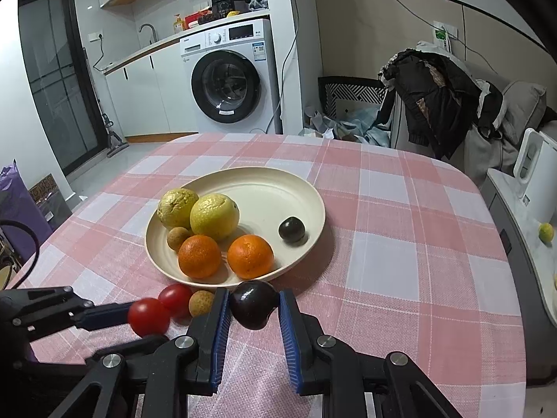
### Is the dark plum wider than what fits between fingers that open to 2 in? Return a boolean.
False

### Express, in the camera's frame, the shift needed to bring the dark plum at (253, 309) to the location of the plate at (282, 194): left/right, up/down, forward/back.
1.4 in to the right, then 3.5 in up, then 7.3 in forward

